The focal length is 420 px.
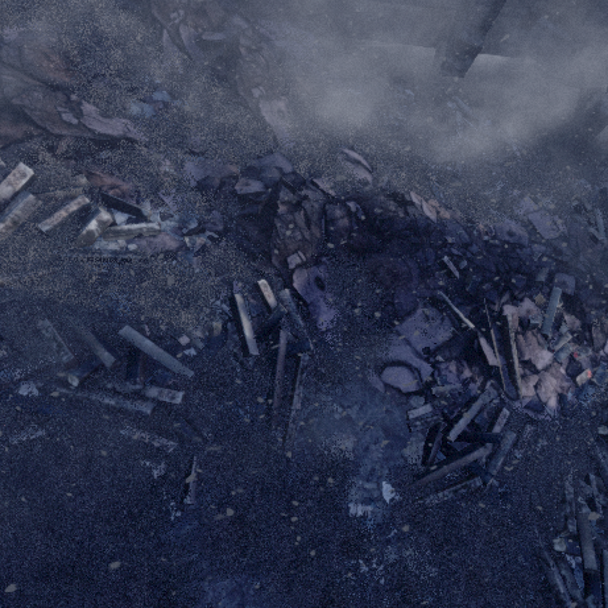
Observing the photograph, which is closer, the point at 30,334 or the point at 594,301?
the point at 30,334

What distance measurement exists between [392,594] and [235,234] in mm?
6561

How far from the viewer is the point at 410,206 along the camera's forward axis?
30.3 ft

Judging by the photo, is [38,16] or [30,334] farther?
[38,16]

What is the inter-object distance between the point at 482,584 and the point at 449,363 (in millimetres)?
3900

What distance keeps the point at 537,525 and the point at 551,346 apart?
4147 millimetres

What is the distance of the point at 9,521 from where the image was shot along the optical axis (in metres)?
5.18

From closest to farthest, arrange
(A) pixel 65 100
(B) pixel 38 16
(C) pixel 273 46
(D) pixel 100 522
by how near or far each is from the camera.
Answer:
(D) pixel 100 522 < (A) pixel 65 100 < (B) pixel 38 16 < (C) pixel 273 46

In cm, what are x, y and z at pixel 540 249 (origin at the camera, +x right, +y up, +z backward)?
(598, 134, -1025)

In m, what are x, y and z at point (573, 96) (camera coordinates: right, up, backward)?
(7.93, 6.01, -12.27)

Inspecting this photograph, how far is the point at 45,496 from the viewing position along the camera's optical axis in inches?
213

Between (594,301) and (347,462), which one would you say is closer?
(347,462)

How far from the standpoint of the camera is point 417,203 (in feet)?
30.9

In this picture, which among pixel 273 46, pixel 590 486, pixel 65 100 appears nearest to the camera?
pixel 590 486

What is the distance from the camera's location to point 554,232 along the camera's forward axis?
36.1 ft

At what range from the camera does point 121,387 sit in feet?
20.6

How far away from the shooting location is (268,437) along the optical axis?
21.0 ft

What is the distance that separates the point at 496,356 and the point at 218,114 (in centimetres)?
757

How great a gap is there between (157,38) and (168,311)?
6.49 metres

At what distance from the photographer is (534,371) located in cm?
881

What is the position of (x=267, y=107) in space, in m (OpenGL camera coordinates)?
(-0.72, 4.18, -9.78)

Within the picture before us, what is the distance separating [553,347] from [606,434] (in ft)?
7.20

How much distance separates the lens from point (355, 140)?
10443mm
